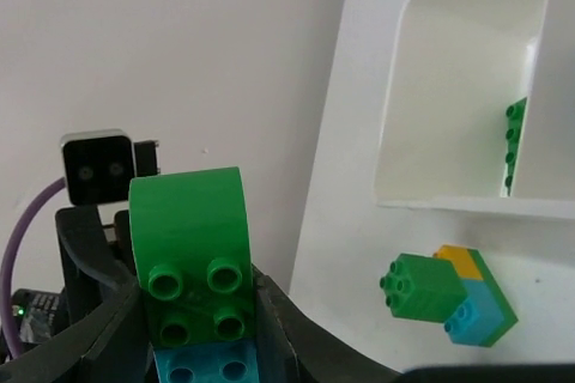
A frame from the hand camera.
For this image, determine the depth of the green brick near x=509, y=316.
29.7 centimeters.
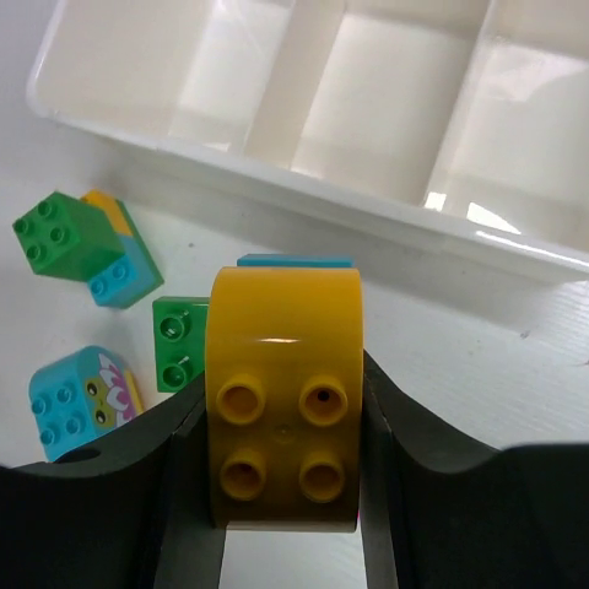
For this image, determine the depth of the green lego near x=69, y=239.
24.1 centimeters.
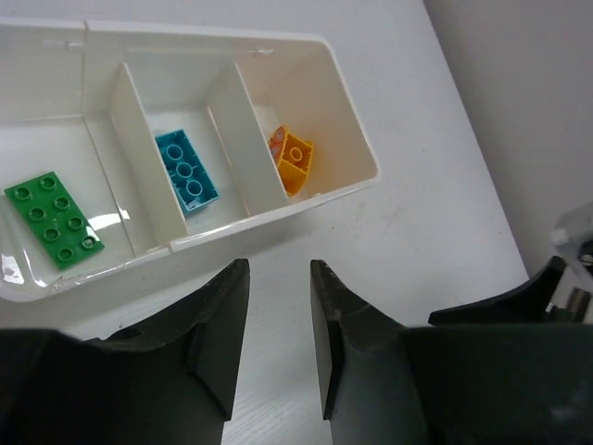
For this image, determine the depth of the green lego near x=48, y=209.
24.1 centimeters.
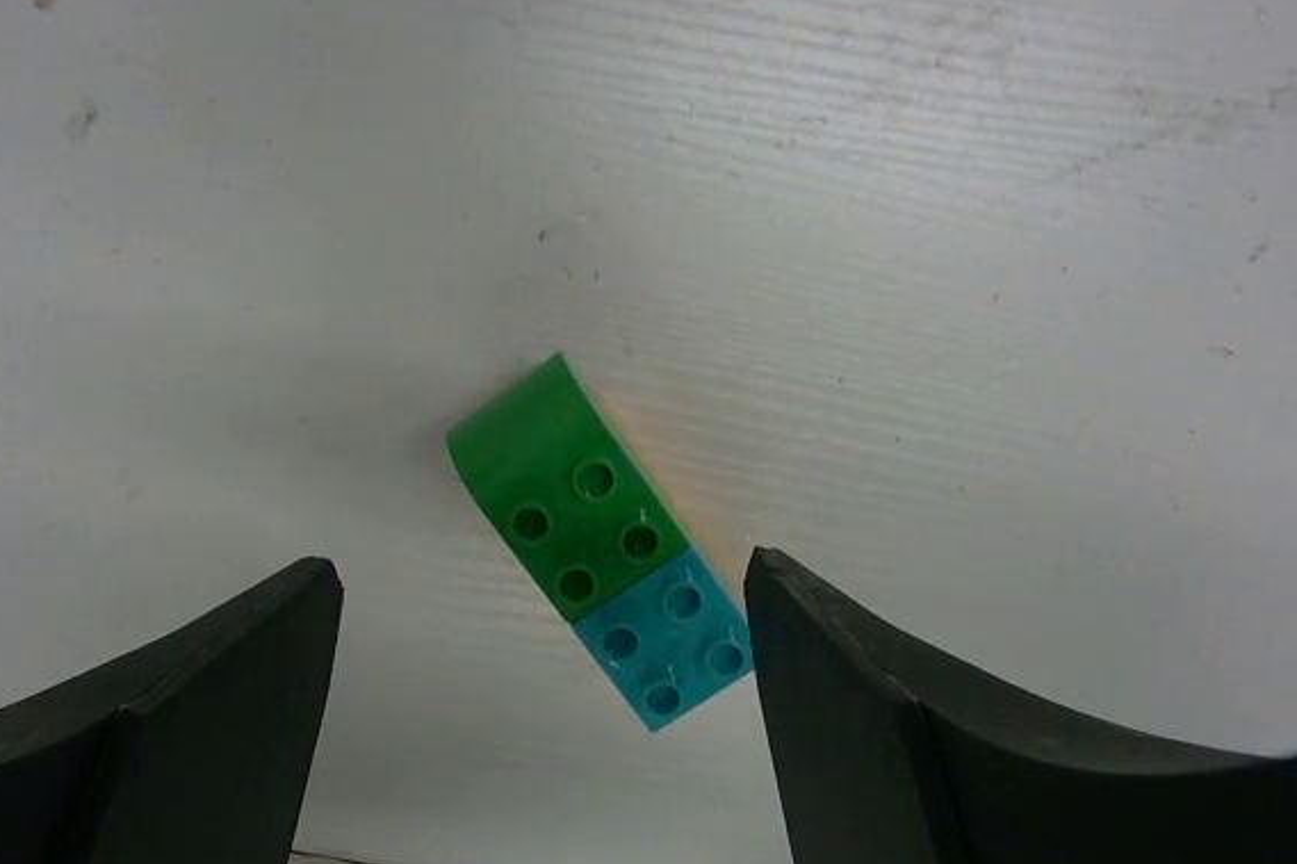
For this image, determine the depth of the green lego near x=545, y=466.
18.5 centimeters.
